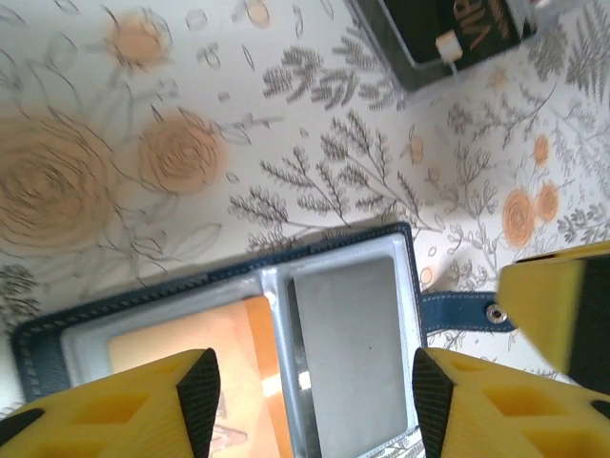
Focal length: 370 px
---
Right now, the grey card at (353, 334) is 7 cm from the gripper tips.
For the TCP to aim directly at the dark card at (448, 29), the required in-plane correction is 6 cm to the right and 8 cm up.
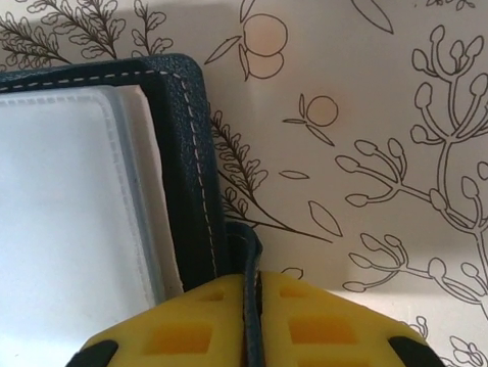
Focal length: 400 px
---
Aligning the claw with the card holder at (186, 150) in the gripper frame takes 1 cm to the left and 4 cm up.
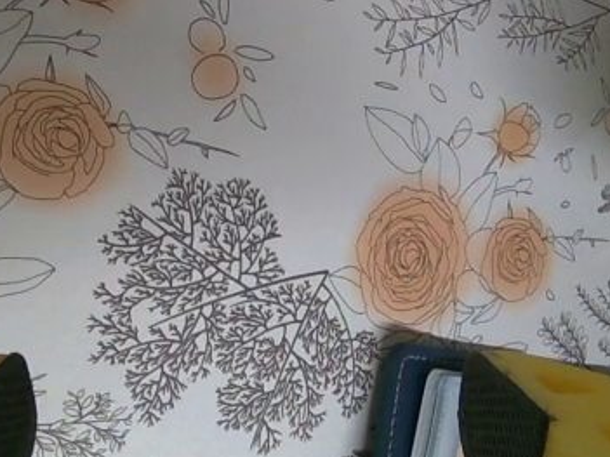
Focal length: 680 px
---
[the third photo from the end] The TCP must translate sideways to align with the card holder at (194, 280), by 4 cm to the left.
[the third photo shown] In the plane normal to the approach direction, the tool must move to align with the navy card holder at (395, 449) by 4 cm to the right and 8 cm down.
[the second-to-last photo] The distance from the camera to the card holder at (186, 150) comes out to 8 cm.
